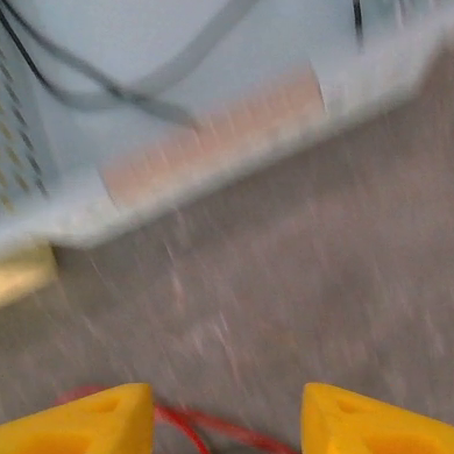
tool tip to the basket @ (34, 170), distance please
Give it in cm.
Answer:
18.4
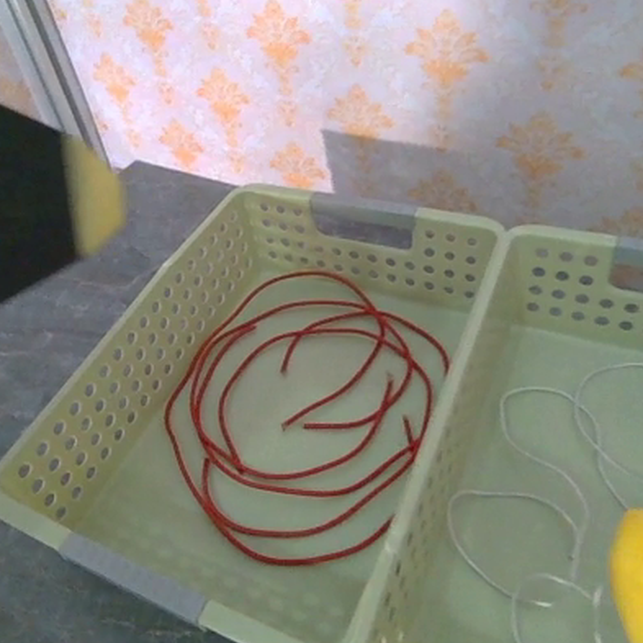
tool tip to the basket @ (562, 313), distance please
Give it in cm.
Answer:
38.5
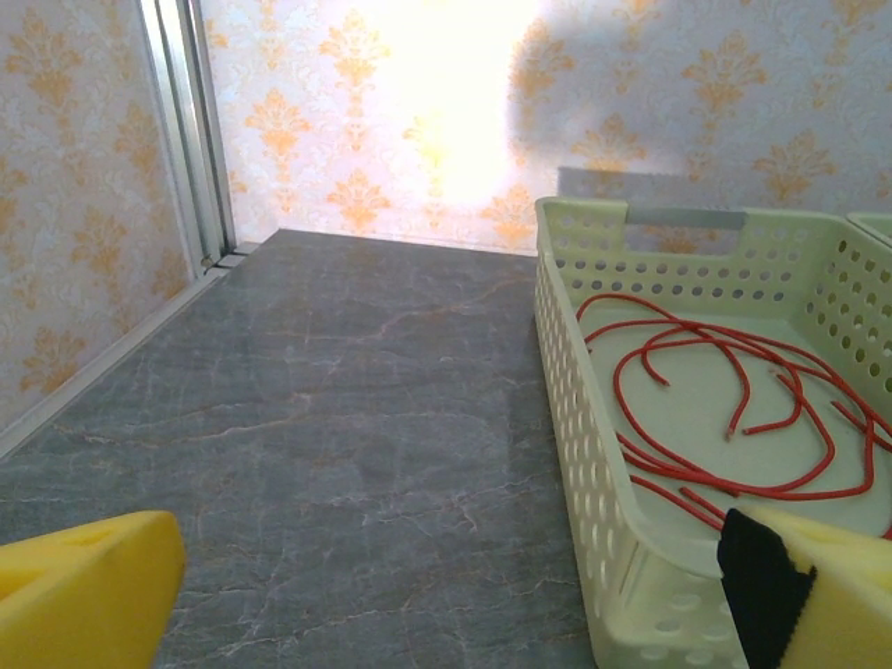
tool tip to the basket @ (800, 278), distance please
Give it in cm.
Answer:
39.7
